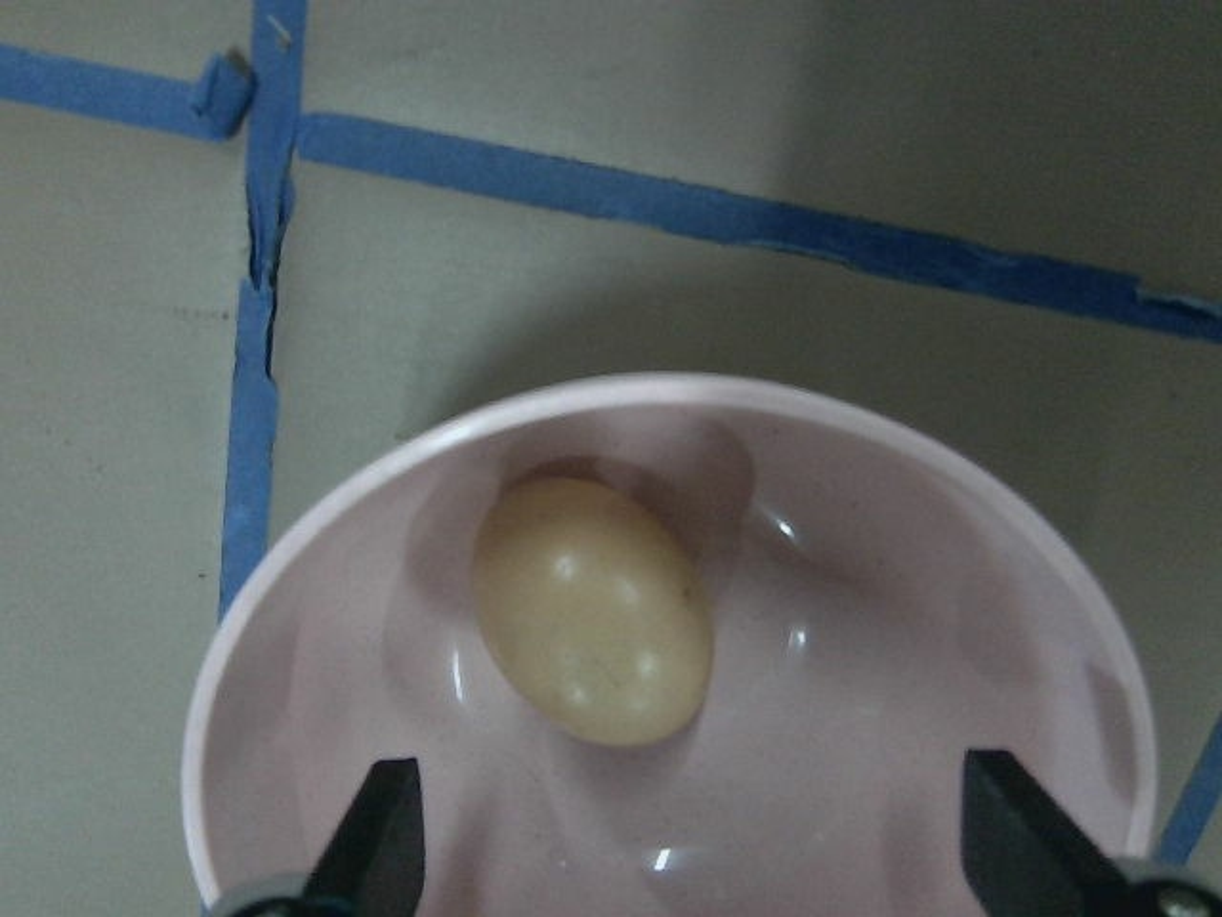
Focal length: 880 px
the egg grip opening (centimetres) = 5.6
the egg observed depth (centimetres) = 16.9
